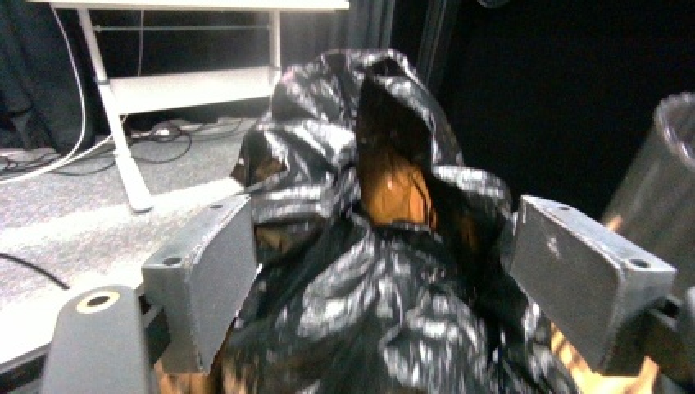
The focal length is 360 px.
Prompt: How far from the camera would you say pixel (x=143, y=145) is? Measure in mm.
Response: Roughly 1743 mm.

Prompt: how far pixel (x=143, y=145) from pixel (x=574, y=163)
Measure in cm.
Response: Roughly 183.4 cm.

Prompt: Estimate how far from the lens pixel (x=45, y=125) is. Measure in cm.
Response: Roughly 151.6 cm.

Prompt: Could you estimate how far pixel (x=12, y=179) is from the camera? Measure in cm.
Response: Roughly 142.2 cm.

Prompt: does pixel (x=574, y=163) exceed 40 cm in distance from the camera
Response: Yes.

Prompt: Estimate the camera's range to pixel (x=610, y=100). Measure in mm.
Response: Roughly 987 mm.

